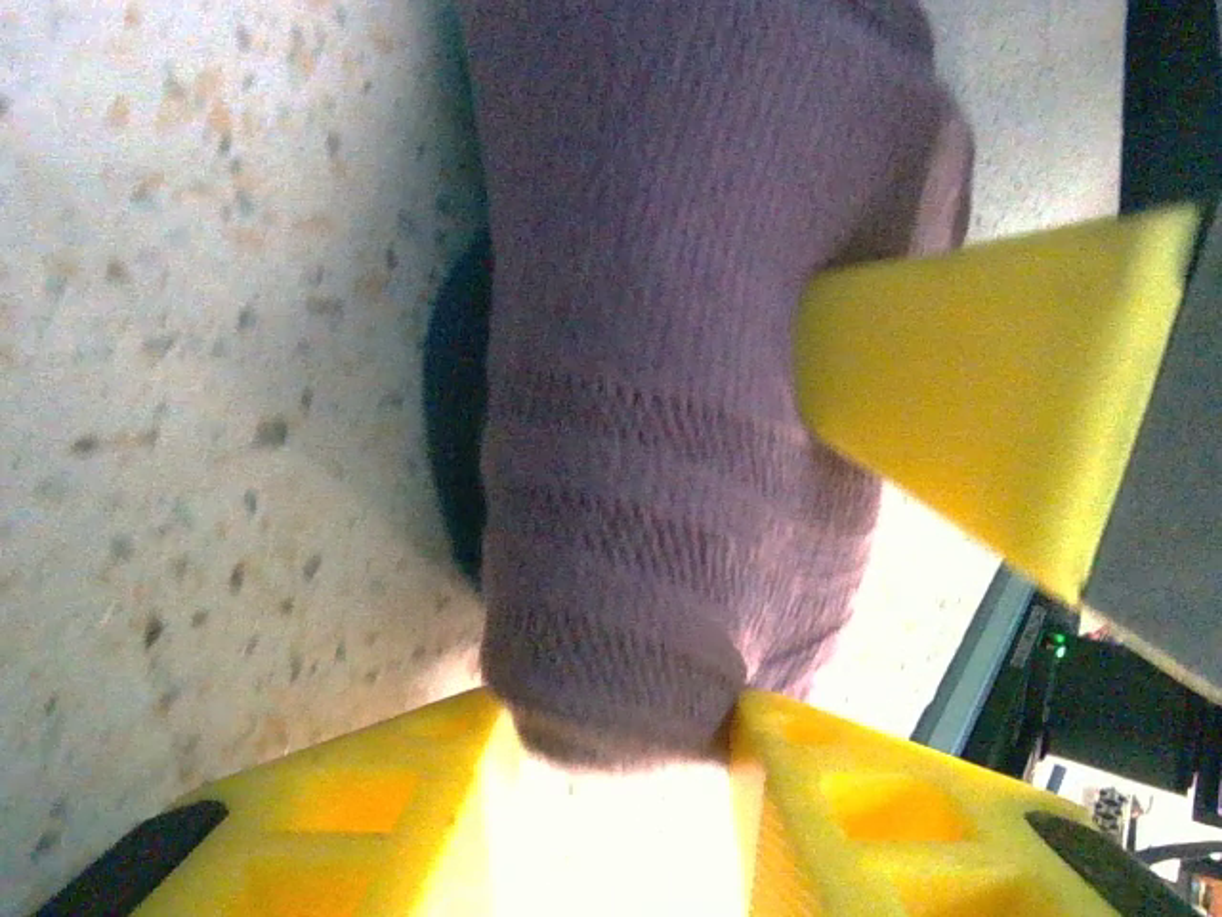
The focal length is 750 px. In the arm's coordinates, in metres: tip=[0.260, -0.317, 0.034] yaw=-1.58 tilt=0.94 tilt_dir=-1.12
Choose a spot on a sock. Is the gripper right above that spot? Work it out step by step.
Sock: at (694, 153)
Spot straight below the gripper: (620, 730)
Offset right in the picture ≈ -0.004 m
Offset up in the picture ≈ 0.067 m
Picture right, in the arm's axes = (cos(yaw), sin(yaw)) = (cos(-1.58), sin(-1.58)) = (-0.009, -1.000)
Picture up, in the arm's axes = (-sin(yaw), cos(yaw)) = (1.000, -0.009)
Move = offset right * picture right + offset up * picture up = -0.004 * (-0.009, -1.000) + 0.067 * (1.000, -0.009) = (0.067, 0.003) m
Goal = tip + move = (0.260, -0.317) + (0.067, 0.003) = (0.327, -0.314) m
Length of the move = sqrt(0.067^2 + 0.003^2) = 0.067 m
Lined up (within 0.02 m)? 0.067 >= 0.02, so no
